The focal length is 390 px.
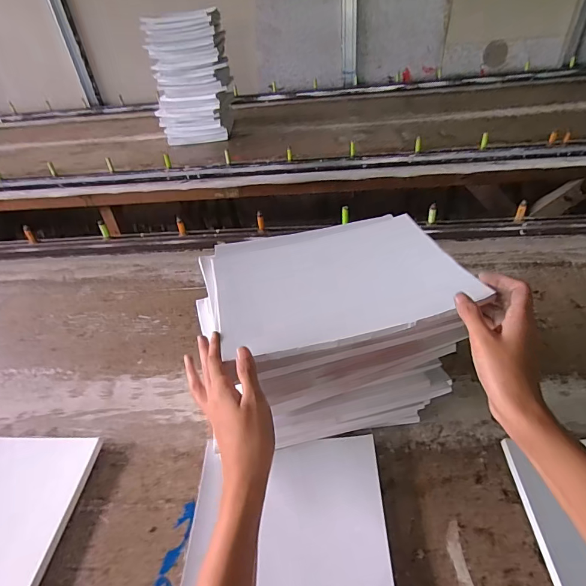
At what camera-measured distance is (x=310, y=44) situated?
201.4 cm

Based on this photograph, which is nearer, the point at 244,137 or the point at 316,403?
the point at 316,403

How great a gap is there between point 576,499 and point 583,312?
1.659 feet

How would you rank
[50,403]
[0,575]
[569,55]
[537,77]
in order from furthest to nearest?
[569,55] → [537,77] → [50,403] → [0,575]

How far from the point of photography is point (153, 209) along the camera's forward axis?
5.780 feet

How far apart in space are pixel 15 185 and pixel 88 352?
91.4 centimetres

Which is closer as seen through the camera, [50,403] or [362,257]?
[362,257]

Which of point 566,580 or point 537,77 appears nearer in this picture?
point 566,580

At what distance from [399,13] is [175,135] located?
4.230 feet

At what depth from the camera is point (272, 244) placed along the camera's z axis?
54.5 centimetres

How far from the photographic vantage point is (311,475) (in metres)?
0.480

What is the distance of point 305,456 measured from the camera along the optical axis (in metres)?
0.498

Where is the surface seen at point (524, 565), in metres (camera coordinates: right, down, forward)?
(0.243, 0.286, 0.415)

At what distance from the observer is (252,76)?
6.867 ft

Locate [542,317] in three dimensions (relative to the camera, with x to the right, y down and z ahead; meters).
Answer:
(0.425, 0.042, 0.672)

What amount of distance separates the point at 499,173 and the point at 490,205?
3.77 inches

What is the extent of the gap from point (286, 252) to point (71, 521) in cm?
42.6

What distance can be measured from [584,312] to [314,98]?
1543 mm

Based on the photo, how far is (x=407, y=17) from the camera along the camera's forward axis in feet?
6.224

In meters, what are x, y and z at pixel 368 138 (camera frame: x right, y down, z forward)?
(0.263, -0.538, 1.379)

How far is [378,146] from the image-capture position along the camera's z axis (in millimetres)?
1318

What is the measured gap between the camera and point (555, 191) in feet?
3.920

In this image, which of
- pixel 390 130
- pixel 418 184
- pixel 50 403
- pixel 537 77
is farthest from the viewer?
pixel 537 77
